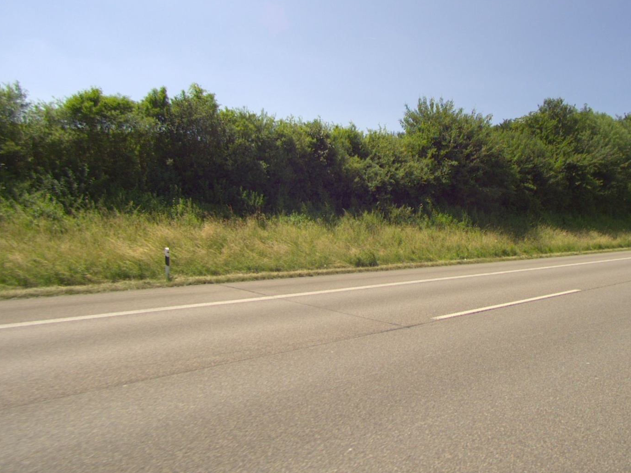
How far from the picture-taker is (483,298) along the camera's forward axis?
32.1 ft

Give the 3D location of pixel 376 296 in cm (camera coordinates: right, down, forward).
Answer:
(137, 129, 1025)

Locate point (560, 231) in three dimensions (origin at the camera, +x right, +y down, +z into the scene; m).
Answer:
(19.62, -0.41, 35.59)

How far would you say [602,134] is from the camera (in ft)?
177

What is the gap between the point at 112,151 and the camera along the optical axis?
66.0ft

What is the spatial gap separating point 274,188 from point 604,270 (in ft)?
48.5

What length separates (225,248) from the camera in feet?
57.0

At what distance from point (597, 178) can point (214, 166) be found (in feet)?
130

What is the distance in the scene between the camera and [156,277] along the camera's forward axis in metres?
13.9

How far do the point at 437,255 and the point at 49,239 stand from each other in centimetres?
1674

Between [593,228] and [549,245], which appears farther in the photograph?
[593,228]

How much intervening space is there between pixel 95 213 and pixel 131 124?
5.01 m

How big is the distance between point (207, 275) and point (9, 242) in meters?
5.29

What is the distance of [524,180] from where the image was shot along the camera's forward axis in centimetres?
4011

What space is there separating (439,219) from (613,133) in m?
40.3

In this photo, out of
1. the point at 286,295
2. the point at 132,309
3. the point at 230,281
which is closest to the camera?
the point at 132,309

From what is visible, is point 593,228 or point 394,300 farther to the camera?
point 593,228

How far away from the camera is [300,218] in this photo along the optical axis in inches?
862

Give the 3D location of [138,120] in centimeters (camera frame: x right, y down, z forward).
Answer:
(-739, -468, 1948)

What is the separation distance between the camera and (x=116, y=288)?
1161cm

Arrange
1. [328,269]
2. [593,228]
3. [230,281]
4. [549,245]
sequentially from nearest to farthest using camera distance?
[230,281] → [328,269] → [549,245] → [593,228]

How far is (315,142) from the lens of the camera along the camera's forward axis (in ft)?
83.1

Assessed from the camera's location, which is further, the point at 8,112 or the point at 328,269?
the point at 8,112
